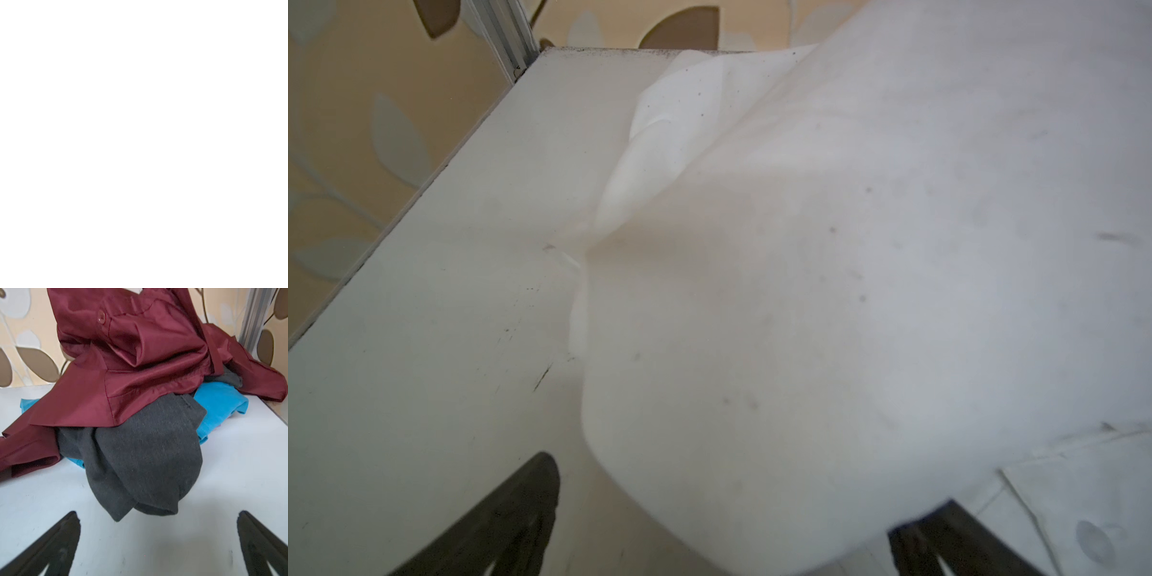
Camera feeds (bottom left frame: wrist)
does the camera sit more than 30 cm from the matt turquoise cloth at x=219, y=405 no
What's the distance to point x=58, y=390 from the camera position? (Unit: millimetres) I'd estimate 216 mm.
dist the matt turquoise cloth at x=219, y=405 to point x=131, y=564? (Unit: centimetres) Looks like 18.5 cm.
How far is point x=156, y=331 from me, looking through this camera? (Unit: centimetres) Somewhere near 15.5 cm.
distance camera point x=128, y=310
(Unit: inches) 6.6 in.
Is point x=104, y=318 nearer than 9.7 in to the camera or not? yes
